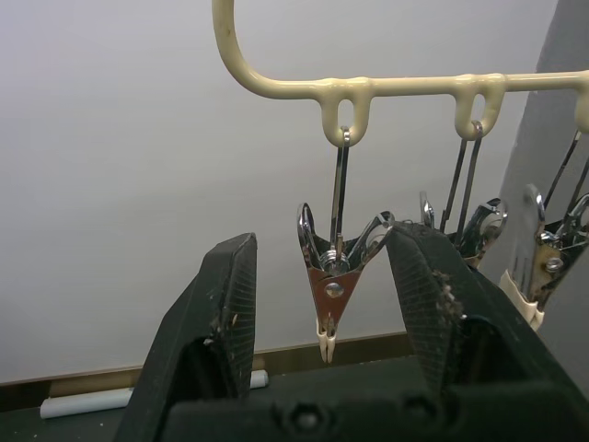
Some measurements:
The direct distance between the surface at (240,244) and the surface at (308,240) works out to 41 mm.
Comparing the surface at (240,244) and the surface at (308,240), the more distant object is the surface at (308,240).
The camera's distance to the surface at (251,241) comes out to 113 mm.
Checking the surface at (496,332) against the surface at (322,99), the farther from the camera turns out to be the surface at (322,99).
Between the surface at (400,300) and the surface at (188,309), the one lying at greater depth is the surface at (400,300).
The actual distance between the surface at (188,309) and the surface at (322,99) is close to 88 mm.
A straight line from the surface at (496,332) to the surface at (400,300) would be 36 mm long.
